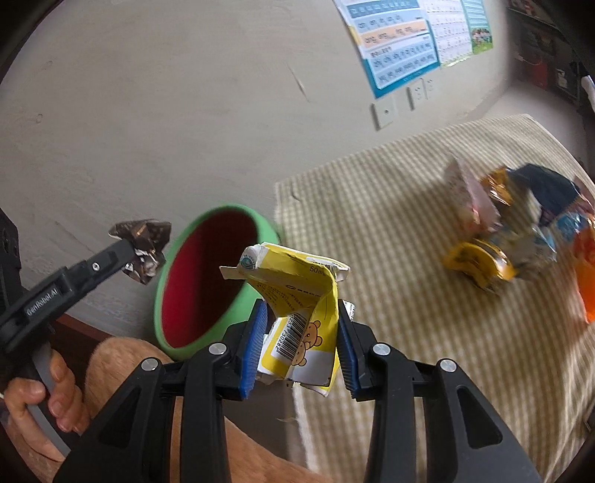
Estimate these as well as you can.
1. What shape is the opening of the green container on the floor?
Round, seen as an oval
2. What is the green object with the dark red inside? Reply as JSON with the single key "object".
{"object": "bin"}
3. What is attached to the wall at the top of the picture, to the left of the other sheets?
It is a calendar printed mostly in blue and white.
4. Calculate the distance from the yellow carton at (298, 297) to pixel (329, 205). Roughly is fine.
19 centimetres
